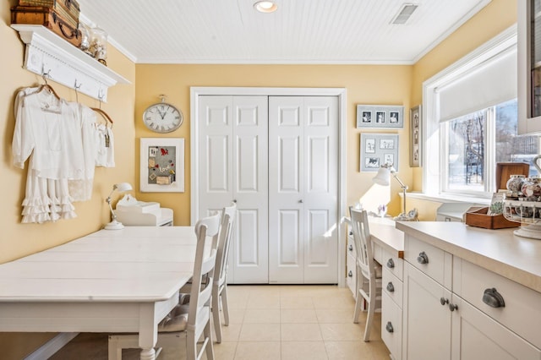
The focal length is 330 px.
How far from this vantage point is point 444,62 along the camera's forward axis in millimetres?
2893

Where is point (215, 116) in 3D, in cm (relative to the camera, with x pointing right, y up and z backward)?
(-60, 69, -354)

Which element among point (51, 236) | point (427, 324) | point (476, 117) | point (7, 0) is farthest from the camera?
point (476, 117)

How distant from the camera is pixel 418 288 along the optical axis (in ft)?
5.31

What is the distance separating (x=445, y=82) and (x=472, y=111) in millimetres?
551

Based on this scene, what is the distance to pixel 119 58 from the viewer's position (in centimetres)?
318

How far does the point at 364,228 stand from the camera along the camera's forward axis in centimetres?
238

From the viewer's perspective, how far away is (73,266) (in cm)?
168

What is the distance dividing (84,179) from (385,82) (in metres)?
3.03

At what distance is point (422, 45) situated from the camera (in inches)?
123

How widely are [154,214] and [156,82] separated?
1473mm

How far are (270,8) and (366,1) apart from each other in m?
0.69

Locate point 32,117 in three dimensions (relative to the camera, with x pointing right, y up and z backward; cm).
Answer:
(-137, 36, -187)

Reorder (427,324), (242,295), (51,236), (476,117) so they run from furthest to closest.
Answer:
1. (242,295)
2. (476,117)
3. (51,236)
4. (427,324)

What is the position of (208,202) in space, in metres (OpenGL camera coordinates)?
(-0.68, -0.25, -3.56)

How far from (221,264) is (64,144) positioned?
1.26 metres

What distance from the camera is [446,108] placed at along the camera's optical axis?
9.73ft

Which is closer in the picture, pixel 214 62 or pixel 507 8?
pixel 507 8

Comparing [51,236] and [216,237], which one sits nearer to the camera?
[216,237]

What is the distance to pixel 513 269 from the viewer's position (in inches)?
35.8

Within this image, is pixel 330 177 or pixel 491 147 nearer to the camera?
pixel 491 147

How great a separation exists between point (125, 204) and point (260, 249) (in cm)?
146

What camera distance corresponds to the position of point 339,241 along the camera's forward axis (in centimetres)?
355
